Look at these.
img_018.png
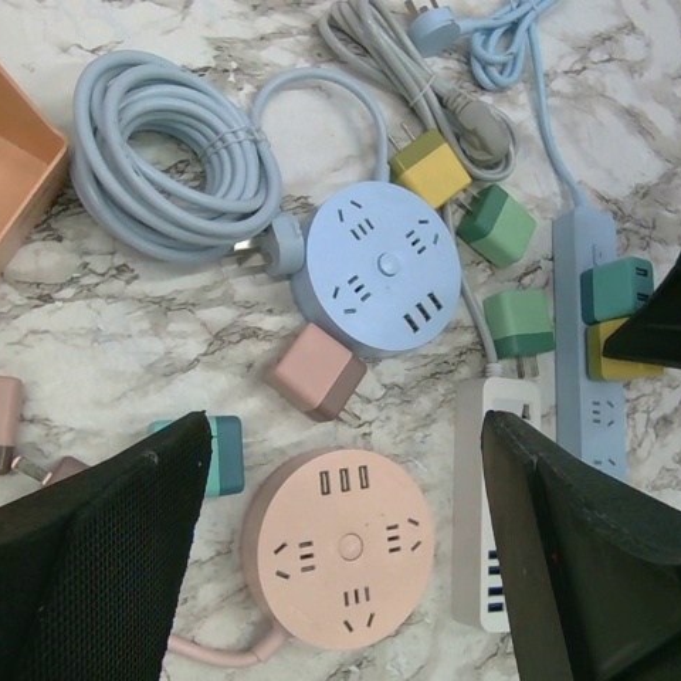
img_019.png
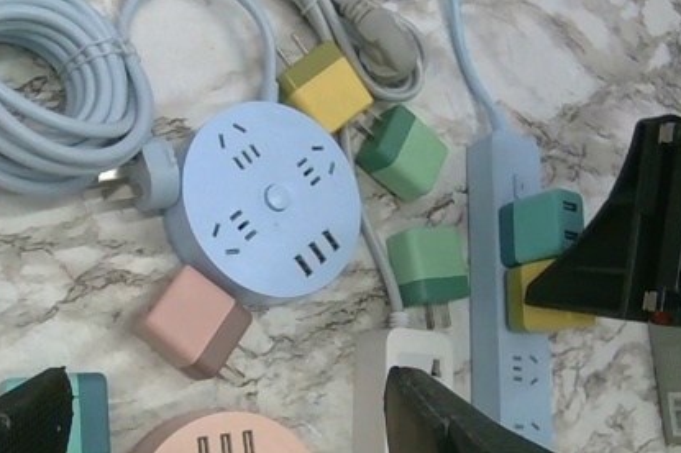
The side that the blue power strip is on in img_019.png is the right.
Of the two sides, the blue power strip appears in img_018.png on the right.
